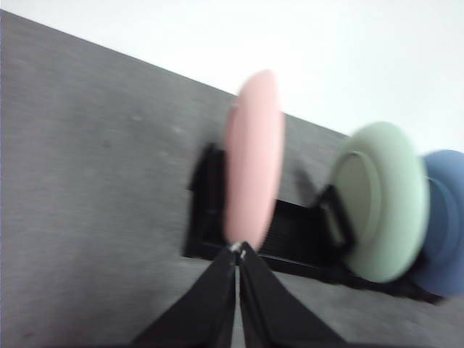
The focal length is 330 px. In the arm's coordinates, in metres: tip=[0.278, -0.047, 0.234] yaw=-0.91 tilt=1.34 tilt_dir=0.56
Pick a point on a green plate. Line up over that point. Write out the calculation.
Green plate: at (378, 177)
Going straight down, the gripper lands: below the picture
Gap right in the picture ~ 0.182 m
Gap up in the picture ~ 0.204 m
Picture right, in the arm's axes = (cos(yaw), sin(yaw)) = (cos(-0.91), sin(-0.91)) = (0.614, -0.790)
Picture up, in the arm's axes = (-sin(yaw), cos(yaw)) = (0.790, 0.614)
Move = gap right * picture right + gap up * picture up = 0.182 * (0.614, -0.790) + 0.204 * (0.790, 0.614) = (0.273, -0.019) m
Goal = tip + move = (0.278, -0.047) + (0.273, -0.019) = (0.551, -0.066) m
Length of the move = sqrt(0.273**2 + (-0.019)**2) = 0.274 m
Lined up already (within 0.02 m)? 0.274 >= 0.02, so no
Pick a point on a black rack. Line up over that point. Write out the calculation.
Black rack: at (300, 246)
Going straight down, the gripper lands: below the picture
Gap right in the picture ~ 0.177 m
Gap up in the picture ~ 0.233 m
Picture right, in the arm's axes = (cos(yaw), sin(yaw)) = (cos(-0.91), sin(-0.91)) = (0.614, -0.790)
Picture up, in the arm's axes = (-sin(yaw), cos(yaw)) = (0.790, 0.614)
Move = gap right * picture right + gap up * picture up = 0.177 * (0.614, -0.790) + 0.233 * (0.790, 0.614) = (0.293, 0.003) m
Goal = tip + move = (0.278, -0.047) + (0.293, 0.003) = (0.571, -0.044) m
Length of the move = sqrt(0.293**2 + 0.003**2) = 0.293 m
Lined up already (within 0.02 m)? 0.293 >= 0.02, so no
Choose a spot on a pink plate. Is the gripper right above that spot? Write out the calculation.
Pink plate: at (254, 141)
Going straight down, the gripper lands: below the picture
Gap right in the picture ~ 0.029 m
Gap up in the picture ~ 0.159 m
Picture right, in the arm's axes = (cos(yaw), sin(yaw)) = (cos(-0.91), sin(-0.91)) = (0.614, -0.790)
Picture up, in the arm's axes = (-sin(yaw), cos(yaw)) = (0.790, 0.614)
Move = gap right * picture right + gap up * picture up = 0.029 * (0.614, -0.790) + 0.159 * (0.790, 0.614) = (0.143, 0.075) m
Goal = tip + move = (0.278, -0.047) + (0.143, 0.075) = (0.421, 0.028) m
Length of the move = sqrt(0.143**2 + 0.075**2) = 0.161 m
Lined up (within 0.02 m)? 0.161 >= 0.02, so no
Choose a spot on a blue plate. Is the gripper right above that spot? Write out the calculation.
Blue plate: at (440, 275)
Going straight down, the gripper lands: below the picture
Gap right in the picture ~ 0.331 m
Gap up in the picture ~ 0.183 m
Picture right, in the arm's axes = (cos(yaw), sin(yaw)) = (cos(-0.91), sin(-0.91)) = (0.614, -0.790)
Picture up, in the arm's axes = (-sin(yaw), cos(yaw)) = (0.790, 0.614)
Move = gap right * picture right + gap up * picture up = 0.331 * (0.614, -0.790) + 0.183 * (0.790, 0.614) = (0.348, -0.149) m
Goal = tip + move = (0.278, -0.047) + (0.348, -0.149) = (0.626, -0.196) m
Length of the move = sqrt(0.348**2 + (-0.149)**2) = 0.379 m
Lined up (within 0.02 m)? 0.379 >= 0.02, so no
